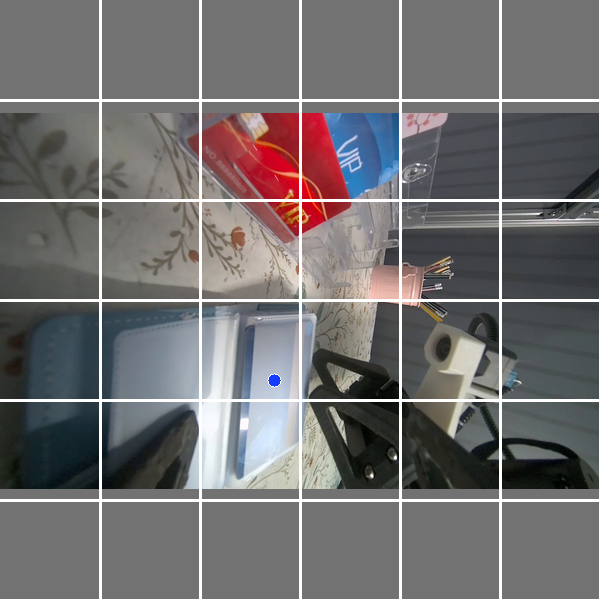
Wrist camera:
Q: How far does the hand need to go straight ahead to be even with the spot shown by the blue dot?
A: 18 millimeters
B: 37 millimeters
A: B
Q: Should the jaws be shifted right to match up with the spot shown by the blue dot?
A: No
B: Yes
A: A
